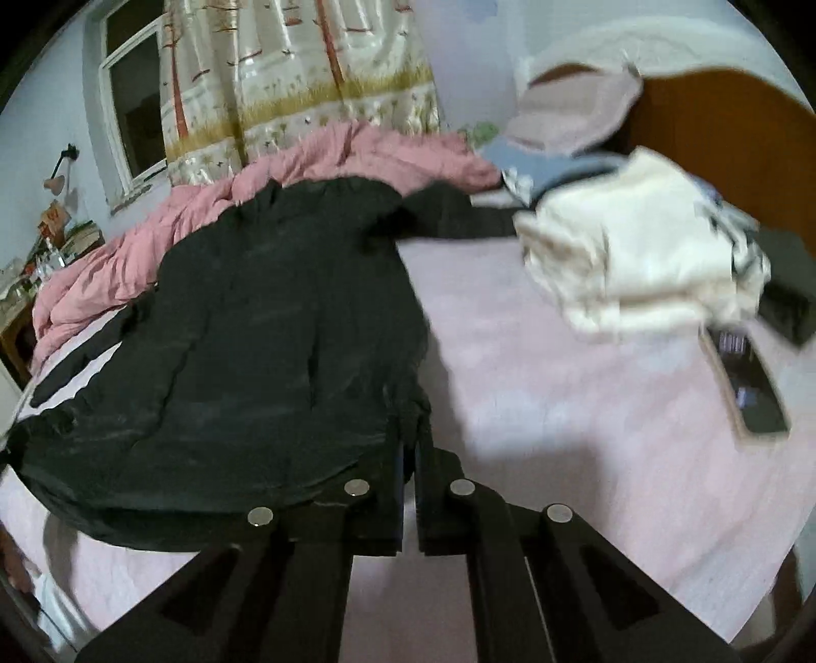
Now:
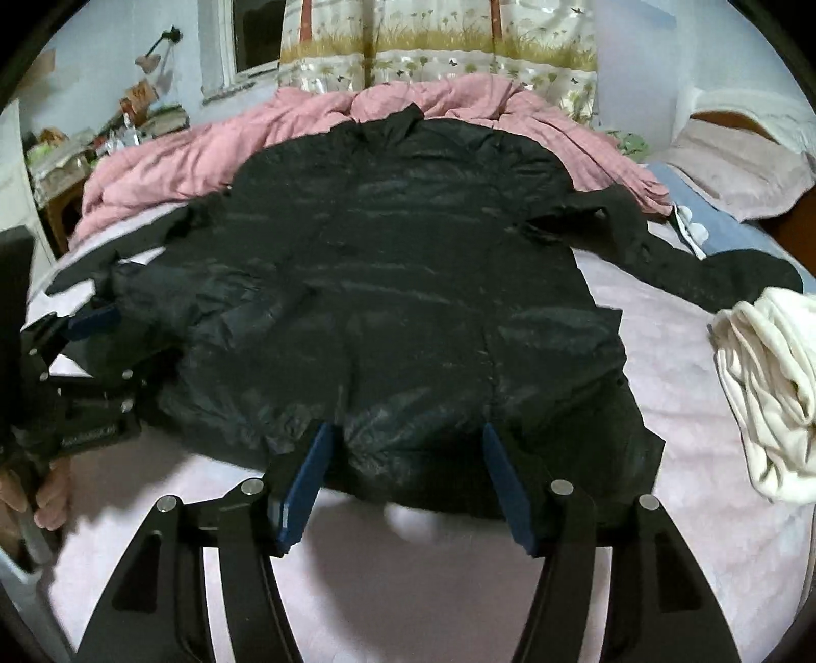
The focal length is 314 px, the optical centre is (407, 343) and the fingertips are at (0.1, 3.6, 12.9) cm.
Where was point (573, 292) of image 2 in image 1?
[393, 278]
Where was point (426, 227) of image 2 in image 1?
[291, 270]
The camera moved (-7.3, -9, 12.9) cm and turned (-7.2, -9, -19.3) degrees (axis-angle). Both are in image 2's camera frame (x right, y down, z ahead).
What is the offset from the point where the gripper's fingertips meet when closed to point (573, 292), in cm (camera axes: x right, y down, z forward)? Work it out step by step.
In image 1: (393, 278)
Lens distortion: too large to triangulate
Depth ≈ 23.3 cm
Right of the camera ≈ 13.9 cm
Down from the camera ≈ -4.3 cm
Offset = (right, down, depth) - fingertips = (13.9, -4.3, 23.3) - (0.1, 3.6, 12.9) = (13.8, -7.9, 10.4) cm
If I closed now, would that point be between the fingertips? no
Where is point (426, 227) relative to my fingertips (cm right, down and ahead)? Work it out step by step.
In image 1: (291, 270)
Lens distortion: too large to triangulate
Depth ≈ 31.0 cm
Right of the camera ≈ 2.0 cm
Down from the camera ≈ -12.1 cm
Offset = (right, down, depth) - fingertips = (2.0, -12.1, 31.0) - (0.1, 3.6, 12.9) = (1.9, -15.7, 18.1) cm
If I closed now, would that point be between the fingertips? no
